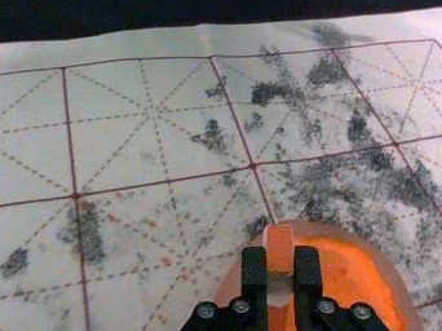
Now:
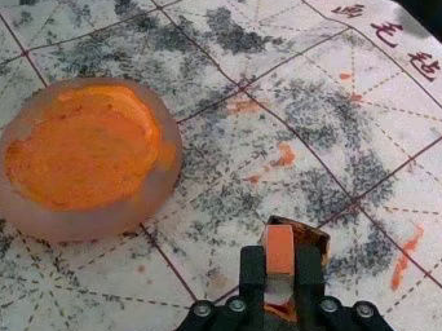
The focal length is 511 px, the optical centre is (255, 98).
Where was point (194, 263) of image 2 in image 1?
out of view
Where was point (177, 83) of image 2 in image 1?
[412, 252]
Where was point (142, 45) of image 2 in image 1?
[375, 189]
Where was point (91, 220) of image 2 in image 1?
out of view
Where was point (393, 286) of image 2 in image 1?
out of view
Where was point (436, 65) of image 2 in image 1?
out of view
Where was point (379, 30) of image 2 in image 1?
out of view
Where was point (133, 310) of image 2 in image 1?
out of view
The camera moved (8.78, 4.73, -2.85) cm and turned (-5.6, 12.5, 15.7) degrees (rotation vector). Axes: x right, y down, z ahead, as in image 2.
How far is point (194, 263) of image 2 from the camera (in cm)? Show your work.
Same point in image 1: out of view, so can't triangulate
Depth ≈ 23.8 cm
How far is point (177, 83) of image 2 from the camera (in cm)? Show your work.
Same point in image 1: (412, 252)
Lens distortion: small
Corrected for the turn = (412, 252) rotated by (5.6, -12.5, -15.7) degrees = (322, 163)
Shift in x = 322 − 177 = 145 px
Pixels from centre = 322 − 255 = 67 px
Depth = (focal length × move right − pixels from centre × move ahead) ÷ shift = (511 × 8.78 − 67 × (-2.85)) ÷ 145 = (4486.58 − (-190.95)) ÷ 145 = 4677.53 ÷ 145 = 32.3 cm
